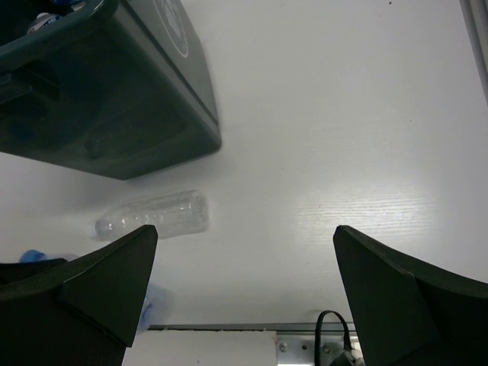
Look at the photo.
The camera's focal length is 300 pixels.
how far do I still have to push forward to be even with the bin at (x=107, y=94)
0.170 metres in the pointing direction.
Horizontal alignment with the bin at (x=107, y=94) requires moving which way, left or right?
Should be left.
